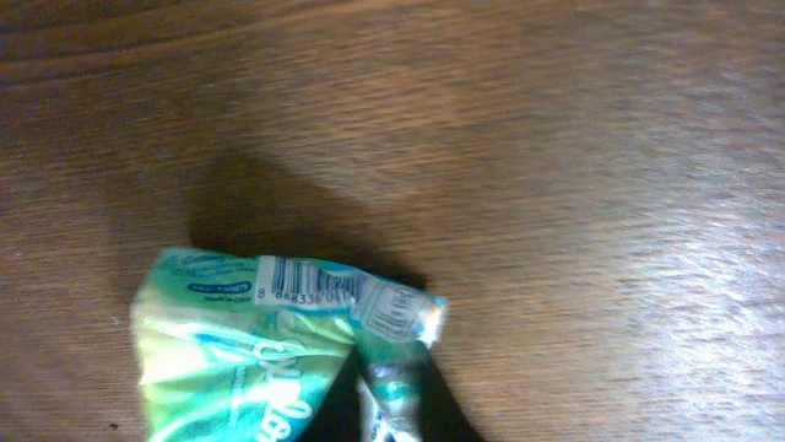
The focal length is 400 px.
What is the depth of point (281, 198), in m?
0.10
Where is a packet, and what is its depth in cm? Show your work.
Location: (245, 332)
Edges: (135, 345), (433, 345)
Size in pixels = 433 - 135 = 298 px
Actual size: about 7.0 cm
Distance from the camera = focal length * actual size / size in pixels = 400 * 7.0 / 298 = 9.4 cm
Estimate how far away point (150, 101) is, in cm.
9.1
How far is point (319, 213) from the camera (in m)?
0.10
